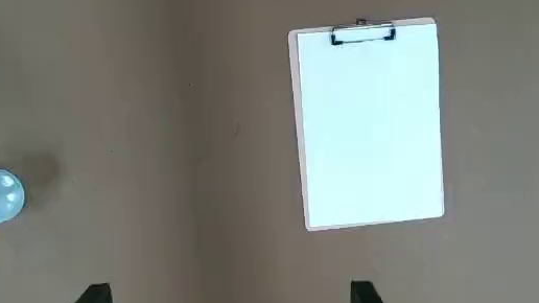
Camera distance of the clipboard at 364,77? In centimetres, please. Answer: I'd say 60.3 cm.
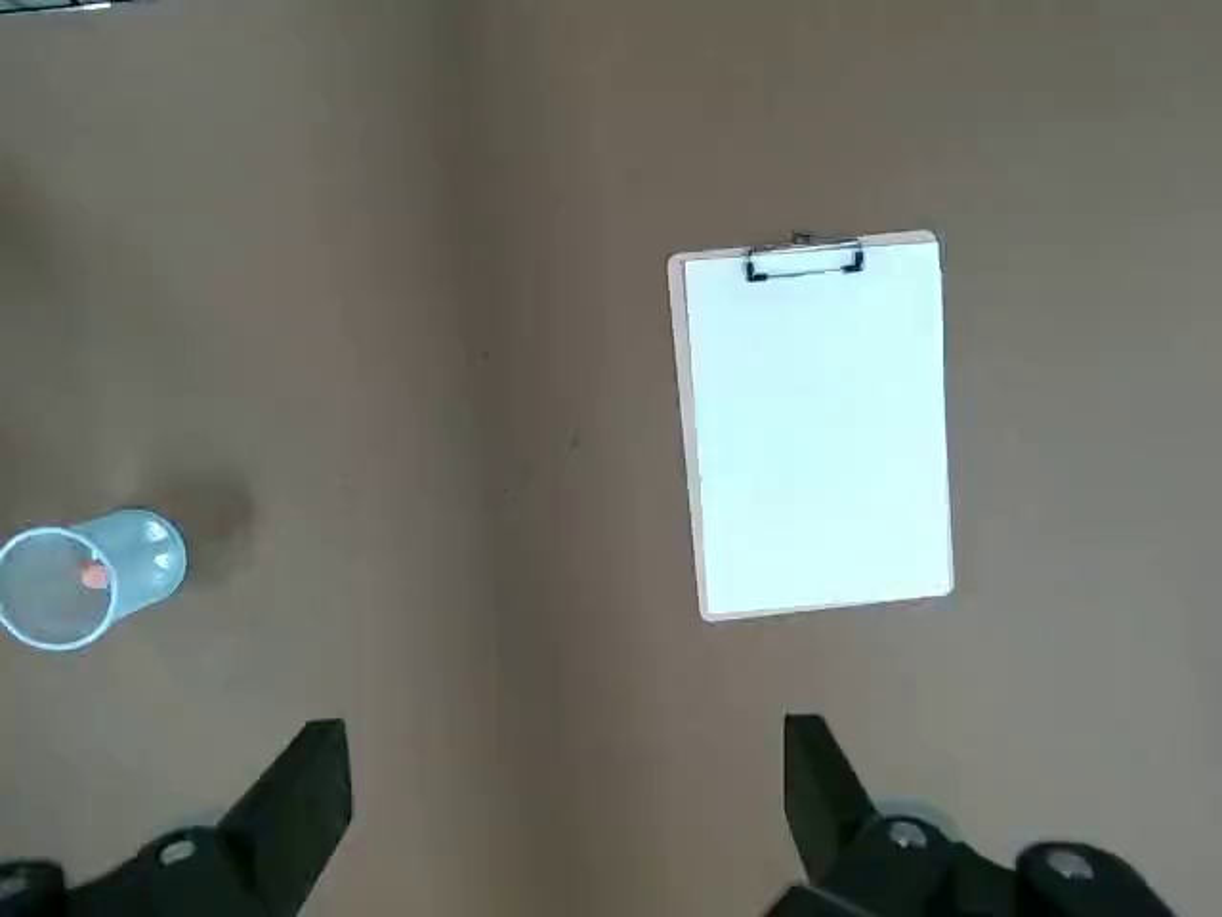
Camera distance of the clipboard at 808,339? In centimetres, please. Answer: I'd say 60.3 cm.
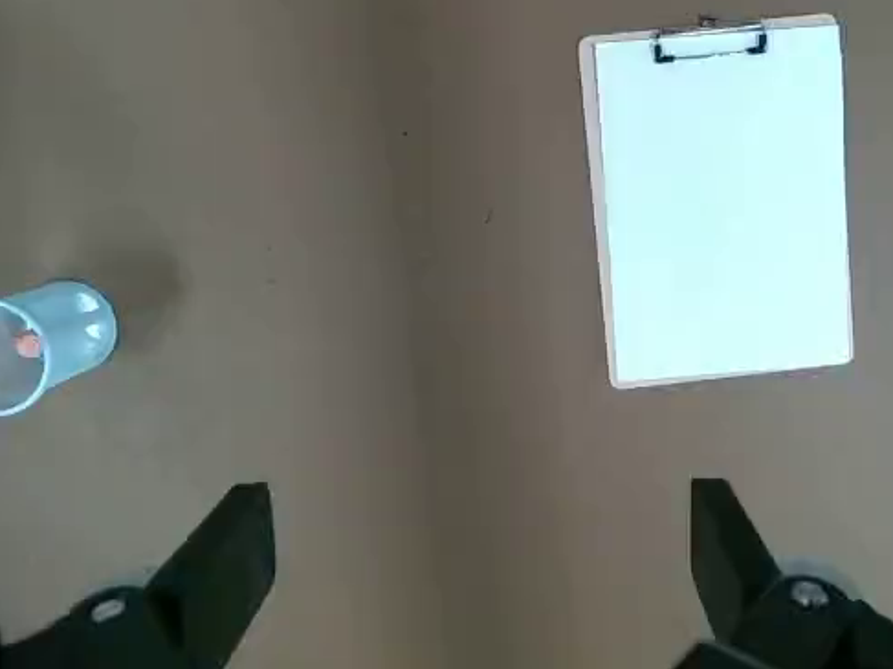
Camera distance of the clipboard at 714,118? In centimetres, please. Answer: I'd say 60.3 cm.
